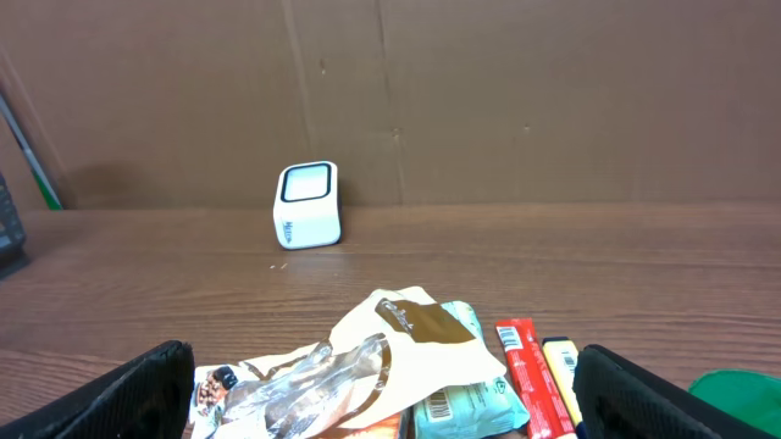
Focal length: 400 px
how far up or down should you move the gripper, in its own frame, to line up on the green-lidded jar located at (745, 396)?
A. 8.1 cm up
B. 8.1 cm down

B.

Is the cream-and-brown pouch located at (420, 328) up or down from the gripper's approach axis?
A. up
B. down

B.

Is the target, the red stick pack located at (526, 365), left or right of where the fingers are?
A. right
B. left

A.

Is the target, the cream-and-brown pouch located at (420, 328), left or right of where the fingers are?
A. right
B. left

A.

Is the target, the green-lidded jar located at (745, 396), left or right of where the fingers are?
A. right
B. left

A.

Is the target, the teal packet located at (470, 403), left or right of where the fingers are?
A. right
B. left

A.

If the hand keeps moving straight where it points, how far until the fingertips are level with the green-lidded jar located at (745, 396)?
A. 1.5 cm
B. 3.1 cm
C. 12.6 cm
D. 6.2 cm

D.

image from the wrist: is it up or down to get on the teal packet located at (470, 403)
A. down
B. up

A.

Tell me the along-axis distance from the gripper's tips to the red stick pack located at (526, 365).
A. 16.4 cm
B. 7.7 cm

A.

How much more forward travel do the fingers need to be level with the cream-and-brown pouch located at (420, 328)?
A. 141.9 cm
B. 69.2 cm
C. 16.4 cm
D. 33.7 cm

C.

